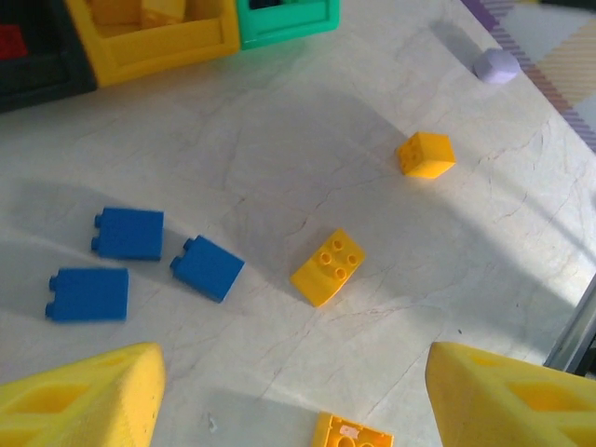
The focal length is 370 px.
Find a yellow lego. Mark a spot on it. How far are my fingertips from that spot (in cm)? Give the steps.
Where the fingertips would meet: at (295, 363), depth ≈ 9.3 cm
Yellow lego: at (328, 266), depth ≈ 27.5 cm
Forward = object depth - fingertip depth = 27.5 - 9.3 = 18.2 cm
Right of the fingertips ≈ 2.6 cm
Down from the fingertips ≈ -0.4 cm
Straight-line distance = sqrt(forward^2 + right^2 + down^2) = sqrt(18.2^2 + 2.6^2 + (-0.4)^2) = 18.4 cm
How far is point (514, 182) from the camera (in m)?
0.422
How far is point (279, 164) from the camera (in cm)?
31.8
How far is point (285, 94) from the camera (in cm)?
35.0
